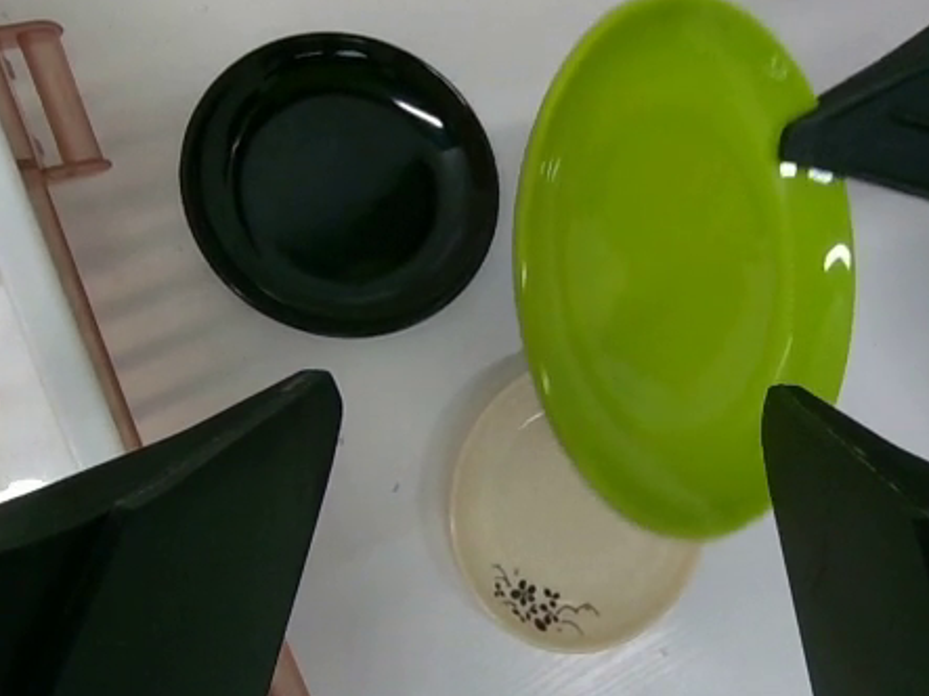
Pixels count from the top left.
To fix the centring error on the lime green plate at (x=684, y=263), should the camera be rotated left or right?
right
If you covered the half of the photo that doesn't show the part of the pink dish rack at (x=17, y=395), which half would stay visible, left or right?
left
